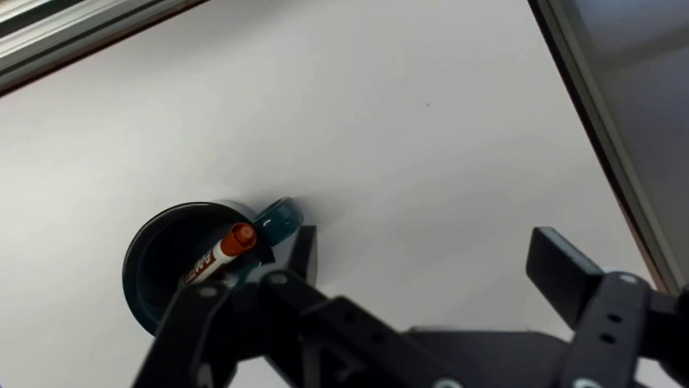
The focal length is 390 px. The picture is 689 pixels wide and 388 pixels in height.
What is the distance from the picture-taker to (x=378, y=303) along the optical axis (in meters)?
0.40

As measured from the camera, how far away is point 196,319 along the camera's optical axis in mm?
96

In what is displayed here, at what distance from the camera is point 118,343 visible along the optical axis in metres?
0.36

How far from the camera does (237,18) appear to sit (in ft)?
1.19

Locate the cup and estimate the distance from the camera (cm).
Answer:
[162, 258], 32.0 cm

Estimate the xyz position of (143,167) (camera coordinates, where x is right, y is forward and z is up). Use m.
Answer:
(-0.184, 0.357, 0.025)

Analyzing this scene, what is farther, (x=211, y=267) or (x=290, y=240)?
(x=290, y=240)

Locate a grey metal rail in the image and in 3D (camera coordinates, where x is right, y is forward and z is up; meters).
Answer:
(81,43), at (-0.223, 0.332, 0.128)

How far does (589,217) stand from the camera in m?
0.44

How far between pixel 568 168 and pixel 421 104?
0.18 metres

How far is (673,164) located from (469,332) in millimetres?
1290

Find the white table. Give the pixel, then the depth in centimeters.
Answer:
(403, 135), 39.7 centimeters

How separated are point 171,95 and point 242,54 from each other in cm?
7.4

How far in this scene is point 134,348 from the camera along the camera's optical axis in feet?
1.20

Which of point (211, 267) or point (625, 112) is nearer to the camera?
point (211, 267)

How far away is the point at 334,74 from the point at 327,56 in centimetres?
1.8

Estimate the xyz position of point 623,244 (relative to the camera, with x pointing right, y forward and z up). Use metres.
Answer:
(0.310, 0.445, -0.055)

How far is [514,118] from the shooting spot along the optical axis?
415mm

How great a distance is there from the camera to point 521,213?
42.3 centimetres
